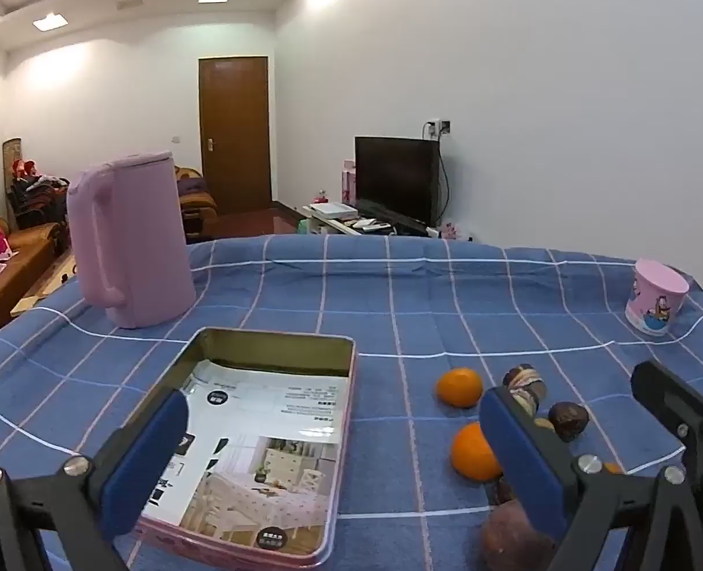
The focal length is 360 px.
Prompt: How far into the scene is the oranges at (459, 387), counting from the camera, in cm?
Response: Somewhere near 28.1cm.

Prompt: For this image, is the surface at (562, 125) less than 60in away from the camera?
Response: yes

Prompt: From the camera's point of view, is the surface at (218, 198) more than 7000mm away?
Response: no

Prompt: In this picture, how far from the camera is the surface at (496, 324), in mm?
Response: I'd estimate 417mm.

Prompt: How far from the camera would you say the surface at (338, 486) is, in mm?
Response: Its depth is about 171mm.

